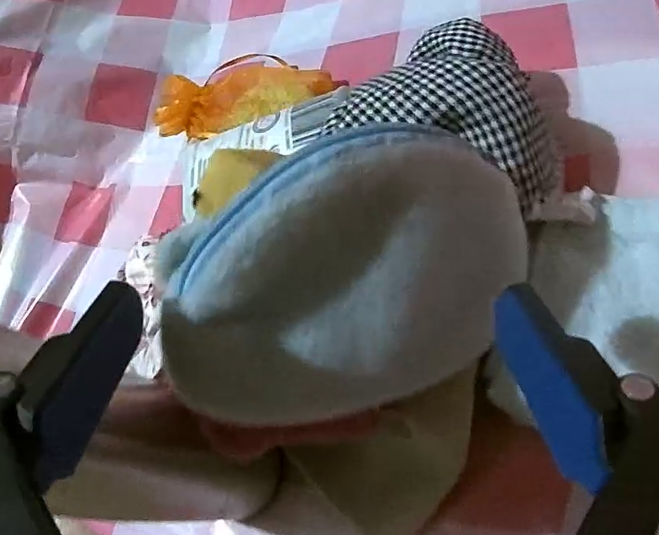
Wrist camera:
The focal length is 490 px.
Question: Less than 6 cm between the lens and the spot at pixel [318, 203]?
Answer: No

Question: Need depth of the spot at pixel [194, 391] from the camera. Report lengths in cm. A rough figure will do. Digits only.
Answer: 12

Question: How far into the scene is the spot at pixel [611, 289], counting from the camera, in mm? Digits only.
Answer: 160

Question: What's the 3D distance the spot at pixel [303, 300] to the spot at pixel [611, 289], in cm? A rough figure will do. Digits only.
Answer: 12

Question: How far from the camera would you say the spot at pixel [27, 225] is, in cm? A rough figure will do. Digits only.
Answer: 36

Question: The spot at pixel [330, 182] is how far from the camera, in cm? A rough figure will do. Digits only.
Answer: 11

